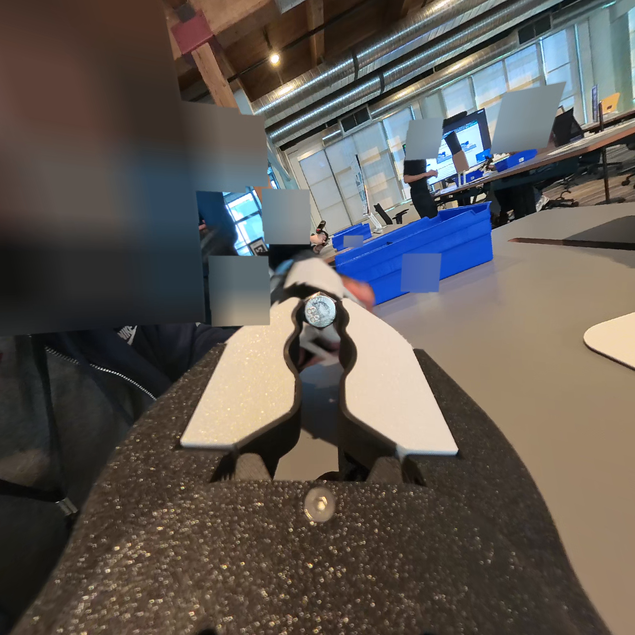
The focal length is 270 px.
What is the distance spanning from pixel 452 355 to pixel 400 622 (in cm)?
27.6

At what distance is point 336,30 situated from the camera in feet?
12.564

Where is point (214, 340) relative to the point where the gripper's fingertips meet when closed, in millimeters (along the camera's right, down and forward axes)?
(-150, 41, 240)

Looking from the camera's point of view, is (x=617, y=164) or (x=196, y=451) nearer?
(x=196, y=451)

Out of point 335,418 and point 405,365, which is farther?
point 335,418

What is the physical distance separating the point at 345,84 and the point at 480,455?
5.459m

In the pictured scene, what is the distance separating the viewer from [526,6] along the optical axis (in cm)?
414.3

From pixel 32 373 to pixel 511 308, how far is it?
476mm

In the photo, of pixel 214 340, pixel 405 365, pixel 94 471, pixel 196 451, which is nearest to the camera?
pixel 196 451

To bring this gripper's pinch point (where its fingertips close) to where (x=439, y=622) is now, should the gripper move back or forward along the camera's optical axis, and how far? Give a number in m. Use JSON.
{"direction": "back", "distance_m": 0.106}

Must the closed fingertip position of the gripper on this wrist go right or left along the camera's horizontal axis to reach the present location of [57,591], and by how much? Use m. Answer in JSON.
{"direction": "left", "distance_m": 0.042}

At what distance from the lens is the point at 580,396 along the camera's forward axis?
0.182 metres

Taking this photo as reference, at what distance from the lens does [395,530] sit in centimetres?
4.7

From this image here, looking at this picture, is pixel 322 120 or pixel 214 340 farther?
pixel 322 120

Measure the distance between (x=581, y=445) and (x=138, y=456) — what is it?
219 millimetres

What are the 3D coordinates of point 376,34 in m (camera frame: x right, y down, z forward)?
(0.815, -3.908, 3.679)

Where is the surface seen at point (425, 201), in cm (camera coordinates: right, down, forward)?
(119.2, -128.0, 295.0)

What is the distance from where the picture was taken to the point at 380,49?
375.7 cm

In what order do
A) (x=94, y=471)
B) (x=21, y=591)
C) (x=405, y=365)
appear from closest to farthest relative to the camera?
(x=405, y=365) < (x=21, y=591) < (x=94, y=471)

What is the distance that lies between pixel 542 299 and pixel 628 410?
18.3cm

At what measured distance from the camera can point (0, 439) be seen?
185 mm

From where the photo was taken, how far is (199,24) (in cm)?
239.8

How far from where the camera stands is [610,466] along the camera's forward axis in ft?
0.460

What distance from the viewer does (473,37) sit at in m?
4.276

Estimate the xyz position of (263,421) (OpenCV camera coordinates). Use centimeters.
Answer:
(-1.4, 2.7, 6.9)

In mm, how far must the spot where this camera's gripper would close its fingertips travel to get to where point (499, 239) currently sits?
623

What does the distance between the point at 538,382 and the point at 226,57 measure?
15.818 ft
